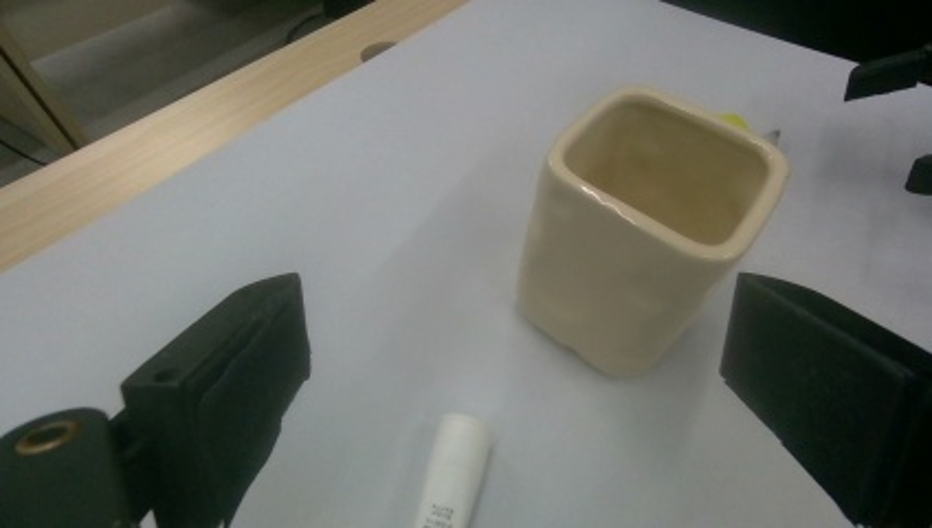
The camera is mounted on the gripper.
Operator: The white tube at x=464, y=436 and the beige cup at x=662, y=181: which is further from the camera?
A. the white tube
B. the beige cup
Robot: B
Operator: Quick check: width of the beige cup at x=662, y=181?
A. 7 cm
B. 12 cm
Robot: A
Operator: Could you tell me how long the beige cup at x=662, y=181 is in the real world?
A. 12 cm
B. 8 cm
Robot: A
Operator: Between the white tube at x=464, y=436 and the beige cup at x=662, y=181, how far is it?
A. 11 cm
B. 5 cm
C. 7 cm
D. 15 cm
Robot: D
